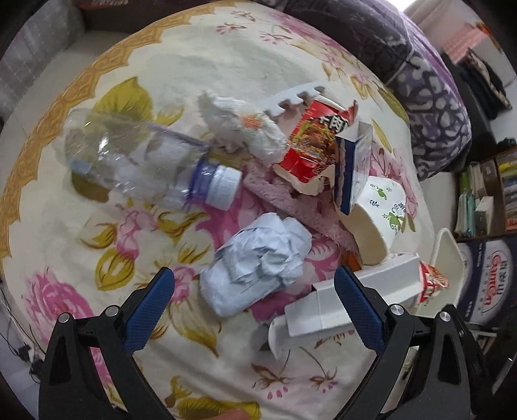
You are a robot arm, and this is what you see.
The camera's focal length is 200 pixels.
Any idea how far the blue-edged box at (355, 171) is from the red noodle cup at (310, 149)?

~40 mm

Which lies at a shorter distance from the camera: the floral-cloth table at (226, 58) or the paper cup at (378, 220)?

The paper cup

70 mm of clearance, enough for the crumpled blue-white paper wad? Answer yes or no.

Yes

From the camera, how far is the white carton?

~132 mm

